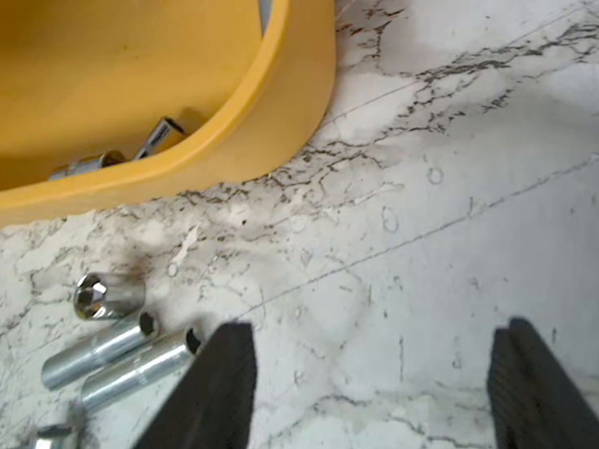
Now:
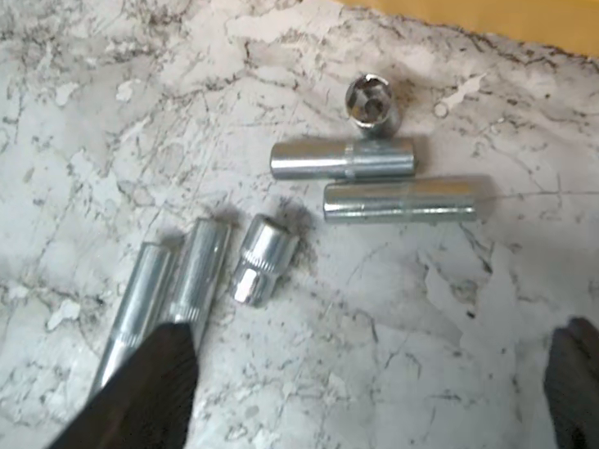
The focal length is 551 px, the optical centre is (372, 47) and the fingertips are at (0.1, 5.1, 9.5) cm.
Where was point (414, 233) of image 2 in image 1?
[165, 388]
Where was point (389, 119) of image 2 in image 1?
[125, 300]
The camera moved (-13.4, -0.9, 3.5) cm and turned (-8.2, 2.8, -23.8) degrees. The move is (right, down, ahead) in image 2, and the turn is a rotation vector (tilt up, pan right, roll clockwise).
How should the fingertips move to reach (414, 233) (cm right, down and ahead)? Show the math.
Same point in image 1: (165, 388)
Lens distortion: small
Corrected for the turn = (165, 388) rotated by (8.2, -2.8, 23.8) degrees = (47, 186)
Disparity in x = 47 - 414 = -367 px
Pixels from centre = 47 - 372 = -325 px
Depth = (focal length * move right - pixels from centre * move ahead) / disparity = (551 * (-13.4) - (-325) * 3.5) / (-367) = (-7383.4 - (-1137.5)) / (-367) = -6245.9 / (-367) = 17.0 cm
Right of the camera: about 1.3 cm
Down from the camera: about 5.4 cm
From the fingertips = (right, down, depth) - fingertips = (1.3, 5.4, 17.0) - (0.1, 5.1, 9.5) = (1.2, 0.3, 7.5) cm
Between the fingers? no
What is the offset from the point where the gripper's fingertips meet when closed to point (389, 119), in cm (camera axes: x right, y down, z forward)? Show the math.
Same point in image 1: (125, 300)
Lens distortion: small
Corrected for the turn = (125, 300) rotated by (8.2, -2.8, 23.8) degrees = (38, 95)
Disparity in x = 38 - 389 = -351 px
Pixels from centre = 38 - 372 = -334 px
Depth = (focal length * move right - pixels from centre * move ahead) / disparity = (551 * (-13.4) - (-334) * 3.5) / (-351) = (-7383.4 - (-1169)) / (-351) = -6214.4 / (-351) = 17.7 cm
Right of the camera = (x - centre x) * depth / focal length = (389 - 372) * 17.7 / 551 = 0.5 cm
Down from the camera = (y - centre y) * depth / focal length = (119 - 47) * 17.7 / 551 = 2.3 cm
From the fingertips = (right, down, depth) - fingertips = (0.5, 2.3, 17.7) - (0.1, 5.1, 9.5) = (0.4, -2.8, 8.2) cm
Between the fingers? no
